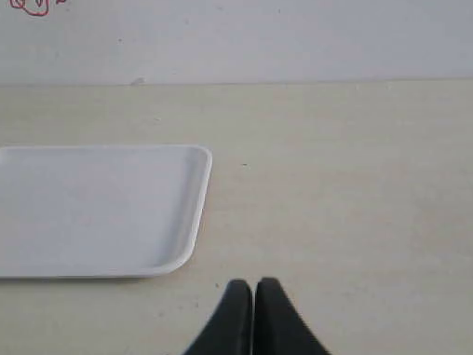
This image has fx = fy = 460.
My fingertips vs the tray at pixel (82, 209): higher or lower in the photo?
lower
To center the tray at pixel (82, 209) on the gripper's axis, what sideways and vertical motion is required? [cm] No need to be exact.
left: 16 cm; down: 10 cm
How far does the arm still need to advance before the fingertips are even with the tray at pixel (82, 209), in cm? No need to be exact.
~30 cm
